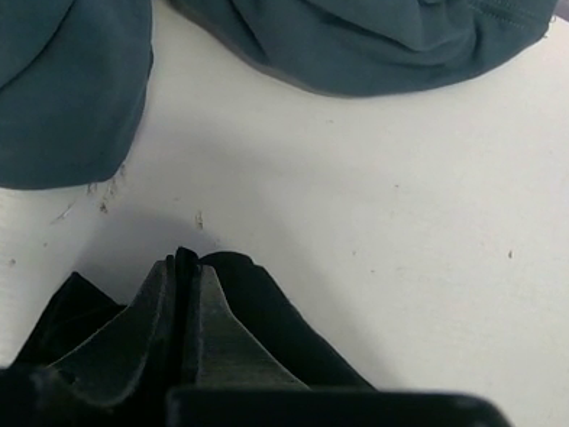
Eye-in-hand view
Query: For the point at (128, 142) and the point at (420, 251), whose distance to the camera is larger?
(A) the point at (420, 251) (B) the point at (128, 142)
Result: A
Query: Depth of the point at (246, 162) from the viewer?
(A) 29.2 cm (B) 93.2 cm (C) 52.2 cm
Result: A
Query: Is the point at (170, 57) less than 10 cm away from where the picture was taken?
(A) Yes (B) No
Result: B
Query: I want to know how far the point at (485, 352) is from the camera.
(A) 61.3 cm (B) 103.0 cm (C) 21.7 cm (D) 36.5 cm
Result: D
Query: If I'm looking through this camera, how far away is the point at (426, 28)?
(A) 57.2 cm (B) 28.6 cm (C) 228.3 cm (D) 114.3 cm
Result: B
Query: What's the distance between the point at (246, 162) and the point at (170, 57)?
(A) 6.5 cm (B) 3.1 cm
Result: A
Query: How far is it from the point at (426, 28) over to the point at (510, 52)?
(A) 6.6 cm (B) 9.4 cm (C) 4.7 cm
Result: A
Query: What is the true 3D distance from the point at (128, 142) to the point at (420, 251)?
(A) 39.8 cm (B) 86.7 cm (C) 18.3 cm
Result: C
